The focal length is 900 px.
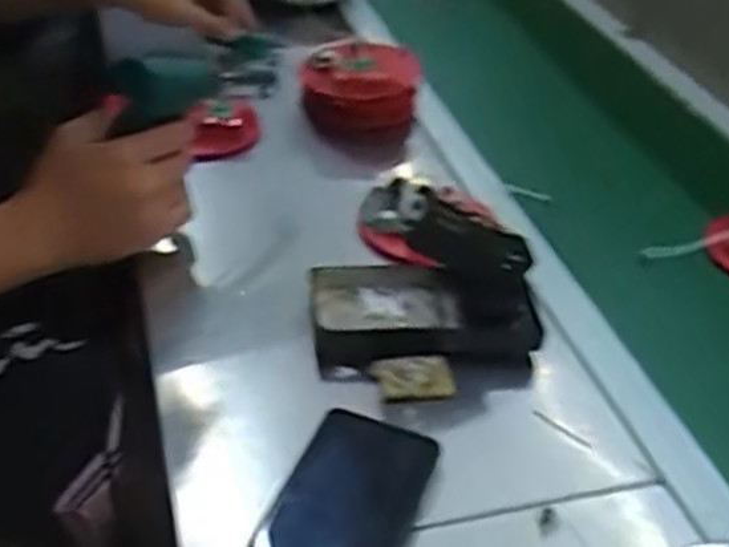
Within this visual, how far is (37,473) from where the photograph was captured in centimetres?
76.9

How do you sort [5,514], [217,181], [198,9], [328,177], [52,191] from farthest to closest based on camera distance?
[198,9]
[328,177]
[217,181]
[5,514]
[52,191]

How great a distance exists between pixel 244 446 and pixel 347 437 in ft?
1.445

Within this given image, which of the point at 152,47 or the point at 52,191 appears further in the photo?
the point at 152,47

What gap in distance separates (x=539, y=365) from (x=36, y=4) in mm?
750

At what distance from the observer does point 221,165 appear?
2.806ft

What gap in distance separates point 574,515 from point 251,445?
0.484 m

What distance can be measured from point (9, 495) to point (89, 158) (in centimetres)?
30.1

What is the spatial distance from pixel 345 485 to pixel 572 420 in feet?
0.655

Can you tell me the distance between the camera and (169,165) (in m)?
0.684

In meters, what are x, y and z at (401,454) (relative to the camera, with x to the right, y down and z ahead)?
(0.022, 0.108, 0.539)

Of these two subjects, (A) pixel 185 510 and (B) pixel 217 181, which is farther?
(A) pixel 185 510

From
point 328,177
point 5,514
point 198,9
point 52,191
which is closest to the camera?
point 52,191

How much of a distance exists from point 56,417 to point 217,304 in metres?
0.173

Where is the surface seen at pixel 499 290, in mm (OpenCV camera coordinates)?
(101, 12, 669)

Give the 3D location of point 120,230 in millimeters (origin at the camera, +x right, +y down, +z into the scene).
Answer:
(-180, -32, 673)

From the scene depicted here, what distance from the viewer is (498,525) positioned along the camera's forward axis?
53.0cm

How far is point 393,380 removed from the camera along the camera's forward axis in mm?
612

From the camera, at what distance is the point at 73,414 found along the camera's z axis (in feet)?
2.618

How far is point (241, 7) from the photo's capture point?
108.0cm

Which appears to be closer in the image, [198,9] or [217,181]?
[217,181]

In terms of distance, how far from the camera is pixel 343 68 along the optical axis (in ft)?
2.937

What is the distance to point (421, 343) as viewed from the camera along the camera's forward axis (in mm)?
633
